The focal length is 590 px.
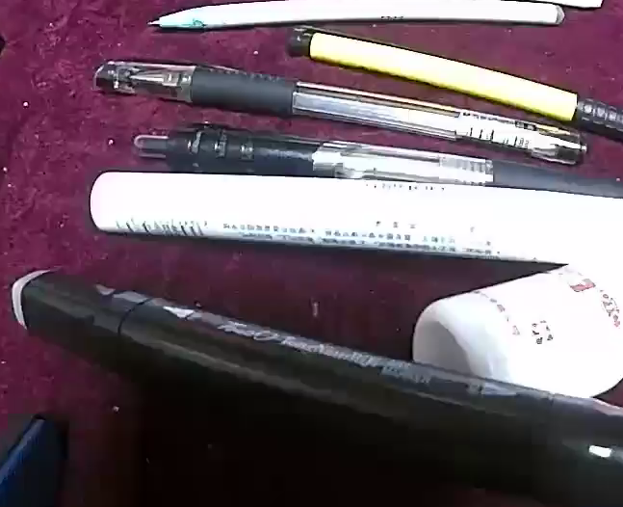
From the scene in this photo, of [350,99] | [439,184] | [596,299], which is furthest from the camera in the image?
[350,99]

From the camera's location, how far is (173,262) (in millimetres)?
135

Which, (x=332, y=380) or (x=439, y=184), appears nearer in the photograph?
(x=332, y=380)

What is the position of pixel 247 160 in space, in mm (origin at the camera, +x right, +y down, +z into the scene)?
(-16, -23, 144)

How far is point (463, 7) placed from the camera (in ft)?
0.630

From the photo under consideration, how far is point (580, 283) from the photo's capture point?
104mm

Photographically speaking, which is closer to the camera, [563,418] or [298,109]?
[563,418]

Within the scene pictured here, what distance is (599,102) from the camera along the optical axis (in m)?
0.160

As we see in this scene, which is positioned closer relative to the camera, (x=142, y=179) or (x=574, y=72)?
(x=142, y=179)

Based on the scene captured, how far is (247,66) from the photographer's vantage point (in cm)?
17.7

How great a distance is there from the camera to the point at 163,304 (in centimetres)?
10.2

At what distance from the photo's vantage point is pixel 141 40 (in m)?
0.187

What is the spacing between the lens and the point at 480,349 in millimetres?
93

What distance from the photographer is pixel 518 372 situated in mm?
91

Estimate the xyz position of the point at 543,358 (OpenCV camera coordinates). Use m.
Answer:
(0.039, 0.018, 0.093)

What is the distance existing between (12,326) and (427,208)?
0.099 m

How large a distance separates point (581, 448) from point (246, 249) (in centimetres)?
8.8

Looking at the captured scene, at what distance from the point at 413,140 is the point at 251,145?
0.044m

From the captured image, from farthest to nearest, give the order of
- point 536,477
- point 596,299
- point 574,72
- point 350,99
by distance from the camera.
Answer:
1. point 574,72
2. point 350,99
3. point 596,299
4. point 536,477

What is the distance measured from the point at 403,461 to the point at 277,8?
15.7 cm

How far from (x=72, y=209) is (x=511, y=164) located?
4.47 inches

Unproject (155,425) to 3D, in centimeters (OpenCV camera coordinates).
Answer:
(-3.1, 3.5, 11.2)

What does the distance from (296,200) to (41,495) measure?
82 mm
